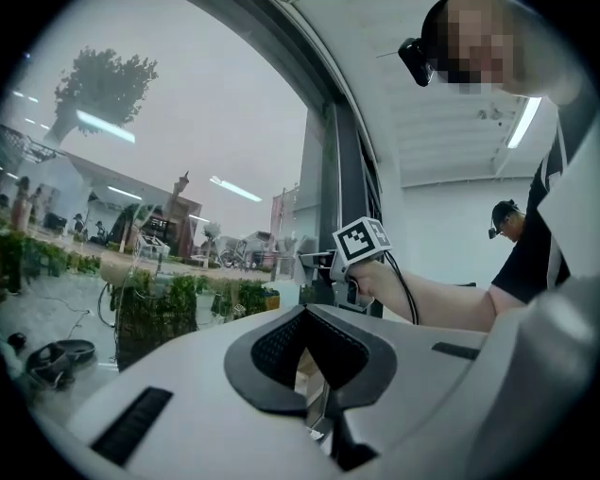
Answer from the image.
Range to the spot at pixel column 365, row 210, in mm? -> Approx. 597 millimetres.
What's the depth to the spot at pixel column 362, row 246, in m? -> Approx. 0.22 metres.
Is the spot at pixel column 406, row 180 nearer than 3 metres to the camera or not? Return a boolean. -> True
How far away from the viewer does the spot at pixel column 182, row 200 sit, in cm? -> Approx. 33 centimetres.
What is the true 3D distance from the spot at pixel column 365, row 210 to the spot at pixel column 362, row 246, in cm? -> Approx. 44 centimetres.
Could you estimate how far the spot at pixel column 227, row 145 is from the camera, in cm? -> Approx. 42 centimetres.
